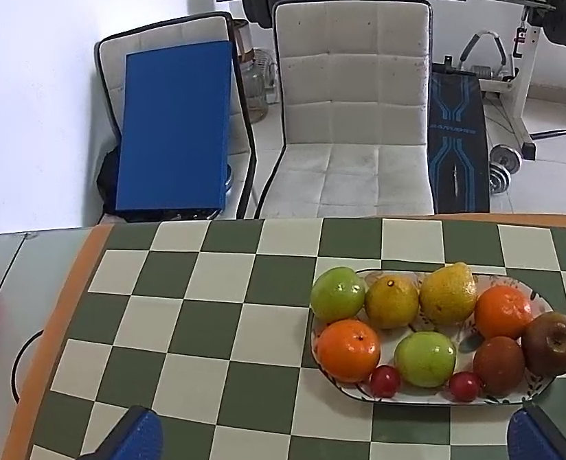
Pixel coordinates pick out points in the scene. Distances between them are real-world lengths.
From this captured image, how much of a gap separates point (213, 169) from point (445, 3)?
153.8 centimetres

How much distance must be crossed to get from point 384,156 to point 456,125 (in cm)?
66.7

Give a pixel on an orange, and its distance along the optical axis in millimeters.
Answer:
(502, 311), 372 millimeters

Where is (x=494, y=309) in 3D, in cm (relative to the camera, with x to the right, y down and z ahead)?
(21.0, 7.6, 37.6)

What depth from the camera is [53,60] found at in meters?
0.881

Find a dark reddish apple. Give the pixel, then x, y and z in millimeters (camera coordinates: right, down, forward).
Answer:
(552, 345), at (243, 99, 314)

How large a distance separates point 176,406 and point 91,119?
3.050 ft

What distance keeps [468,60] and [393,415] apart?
6.661 feet

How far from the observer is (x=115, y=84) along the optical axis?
1092 millimetres

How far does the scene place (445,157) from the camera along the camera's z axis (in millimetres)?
1484

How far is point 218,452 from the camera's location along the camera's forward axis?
37.3cm

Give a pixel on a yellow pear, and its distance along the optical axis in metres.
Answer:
(448, 292), 0.387 metres

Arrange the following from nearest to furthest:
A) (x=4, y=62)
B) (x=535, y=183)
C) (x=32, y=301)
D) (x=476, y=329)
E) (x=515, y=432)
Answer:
(x=515, y=432), (x=476, y=329), (x=32, y=301), (x=4, y=62), (x=535, y=183)

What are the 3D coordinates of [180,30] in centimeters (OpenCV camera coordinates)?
(-27.5, -52.5, 99.6)

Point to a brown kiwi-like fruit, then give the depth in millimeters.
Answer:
[499, 364], 334 millimeters

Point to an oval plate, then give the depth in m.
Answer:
(534, 393), 0.334 m

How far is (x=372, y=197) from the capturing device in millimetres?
998

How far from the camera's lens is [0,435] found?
1.350ft

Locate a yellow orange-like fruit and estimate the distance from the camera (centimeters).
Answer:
(391,301), 39.8 centimeters

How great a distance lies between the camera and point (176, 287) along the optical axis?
1.714 feet

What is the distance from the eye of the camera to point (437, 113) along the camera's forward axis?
63.81 inches

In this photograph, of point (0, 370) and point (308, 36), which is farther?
point (308, 36)

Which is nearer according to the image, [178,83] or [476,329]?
[476,329]
